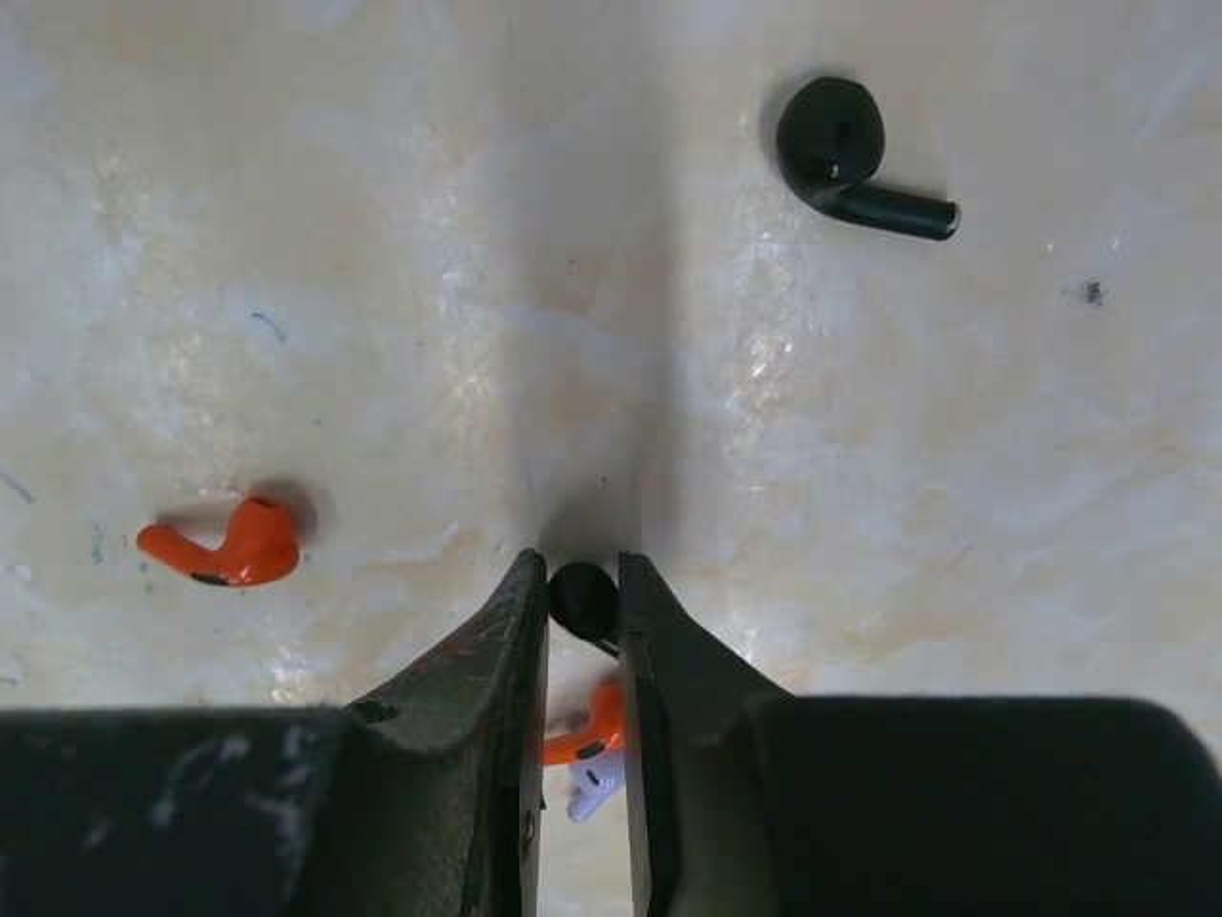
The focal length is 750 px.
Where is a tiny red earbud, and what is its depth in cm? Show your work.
Pixel: (260, 553)
Opposite edges: (170, 565), (294, 530)
Size in the image = sqrt((294 - 170)**2 + (565 - 530)**2) = 129 px
True size ~ 2.5 cm
Depth = focal length * true size / size in the image = 750 * 2.5 / 129 = 14.5 cm
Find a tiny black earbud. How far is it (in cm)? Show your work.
Pixel: (829, 132)
Opposite edges: (796, 96), (900, 232)
Size in the image = sqrt((900 - 796)**2 + (232 - 96)**2) = 171 px
True size ~ 2.7 cm
Depth = focal length * true size / size in the image = 750 * 2.7 / 171 = 11.8 cm
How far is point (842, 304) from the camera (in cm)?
12.8
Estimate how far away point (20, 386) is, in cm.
13.4
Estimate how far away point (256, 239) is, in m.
0.122
